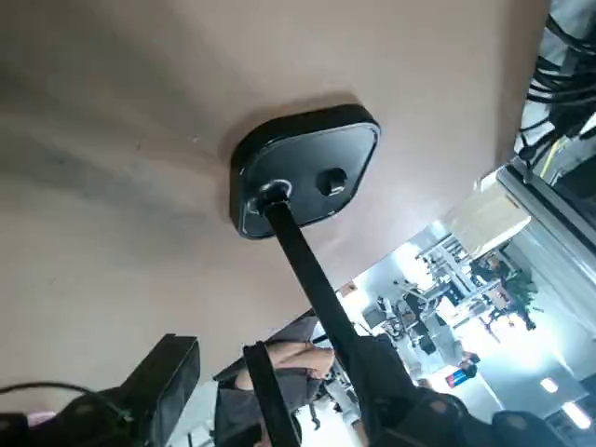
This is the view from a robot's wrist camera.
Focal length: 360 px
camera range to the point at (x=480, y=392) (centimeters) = 542.8
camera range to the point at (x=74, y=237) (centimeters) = 23.5
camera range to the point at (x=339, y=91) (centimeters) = 25.0
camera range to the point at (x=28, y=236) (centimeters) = 21.5
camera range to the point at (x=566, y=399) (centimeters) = 506.3
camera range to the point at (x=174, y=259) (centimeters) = 31.7
